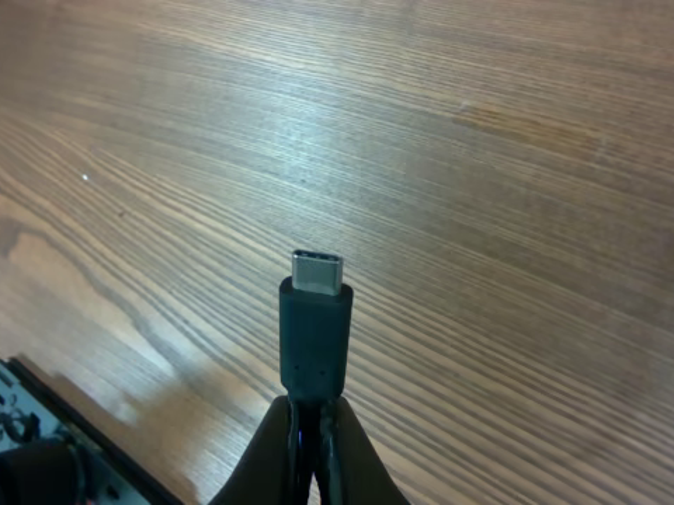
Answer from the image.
i need the depth for pixel (520, 306)
[centimetres]
Answer:
29 cm.
Please compute the straight-line distance between pixel (582, 403) and pixel (270, 323). [centimetres]
Answer:
21 cm.
Quick one: pixel (270, 323) nearer the lens than pixel (530, 321)?
Answer:
No.
what is distance of pixel (659, 312) to the camera
[centimetres]
Answer:
26 cm.
distance camera pixel (582, 403)
[centimetres]
Answer:
27 cm.
Estimate how far from the lens pixel (552, 68) is. [centimetres]
Answer:
30 cm.
